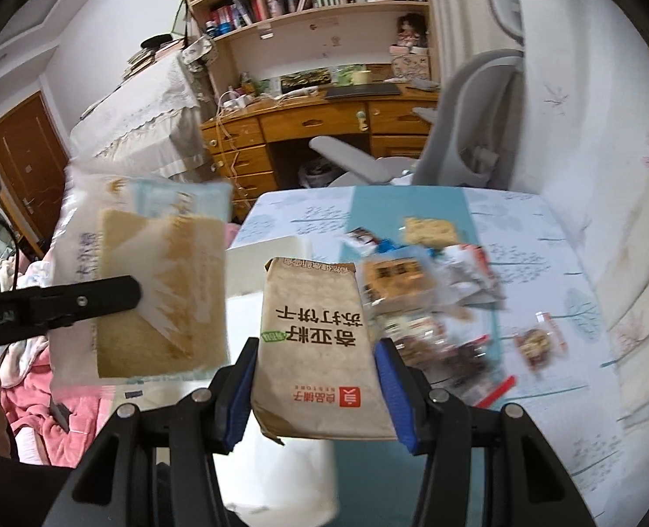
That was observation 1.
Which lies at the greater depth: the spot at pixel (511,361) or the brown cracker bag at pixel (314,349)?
the spot at pixel (511,361)
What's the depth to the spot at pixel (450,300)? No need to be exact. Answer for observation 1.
approximately 29 centimetres
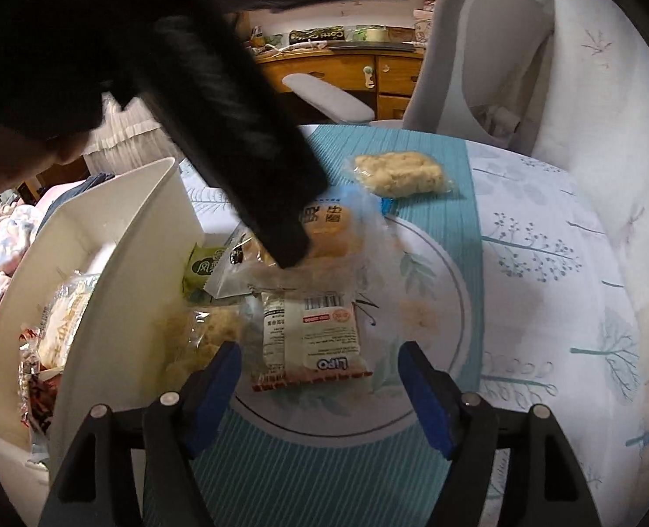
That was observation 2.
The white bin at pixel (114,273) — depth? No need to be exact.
approximately 12 centimetres
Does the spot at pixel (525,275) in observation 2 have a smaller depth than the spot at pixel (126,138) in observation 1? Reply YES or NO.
YES
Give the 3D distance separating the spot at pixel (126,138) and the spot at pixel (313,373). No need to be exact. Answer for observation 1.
approximately 183 centimetres
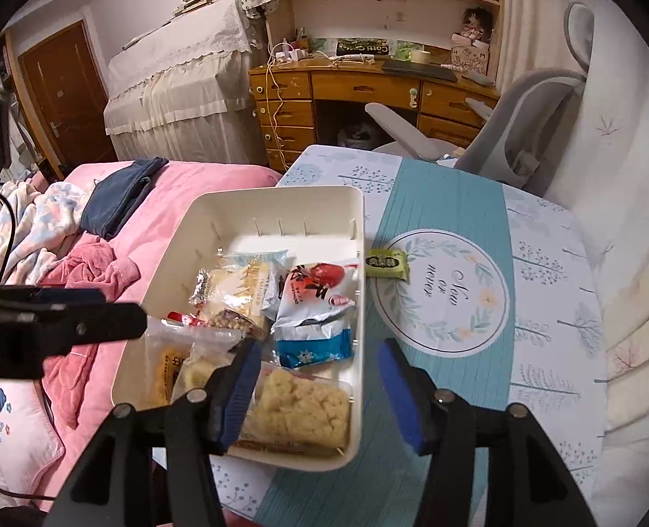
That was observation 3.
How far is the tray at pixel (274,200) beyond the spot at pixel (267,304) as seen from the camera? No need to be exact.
approximately 7 centimetres
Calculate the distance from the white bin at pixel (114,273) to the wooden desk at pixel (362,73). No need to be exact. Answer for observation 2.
approximately 102 centimetres
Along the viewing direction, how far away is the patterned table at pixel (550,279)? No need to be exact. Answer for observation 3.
approximately 33 centimetres
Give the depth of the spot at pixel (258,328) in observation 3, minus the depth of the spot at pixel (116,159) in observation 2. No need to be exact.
-105 centimetres
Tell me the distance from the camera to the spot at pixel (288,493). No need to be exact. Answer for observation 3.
approximately 20 centimetres
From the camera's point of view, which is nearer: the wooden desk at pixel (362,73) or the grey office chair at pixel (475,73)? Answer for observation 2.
the grey office chair
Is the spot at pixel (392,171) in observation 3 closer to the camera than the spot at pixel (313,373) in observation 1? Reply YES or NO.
NO
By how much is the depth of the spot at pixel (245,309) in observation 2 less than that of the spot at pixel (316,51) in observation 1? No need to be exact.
100 centimetres
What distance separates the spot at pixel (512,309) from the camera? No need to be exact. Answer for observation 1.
approximately 30 centimetres
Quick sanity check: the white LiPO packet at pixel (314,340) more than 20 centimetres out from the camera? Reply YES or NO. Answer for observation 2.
NO
